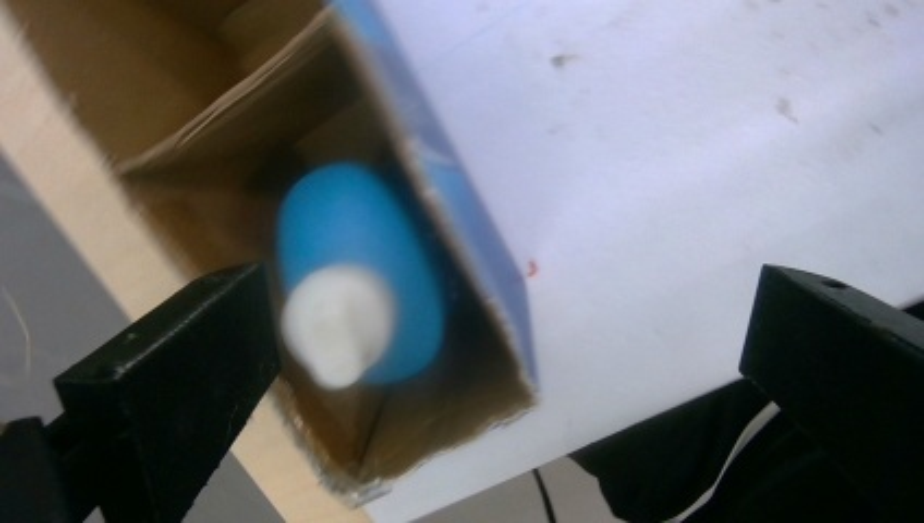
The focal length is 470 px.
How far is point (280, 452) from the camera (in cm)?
39.9
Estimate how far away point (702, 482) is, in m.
0.451
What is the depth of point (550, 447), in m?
0.368
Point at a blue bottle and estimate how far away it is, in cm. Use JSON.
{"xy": [365, 310], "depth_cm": 13.8}
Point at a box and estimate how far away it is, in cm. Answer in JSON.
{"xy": [195, 64], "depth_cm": 24.8}
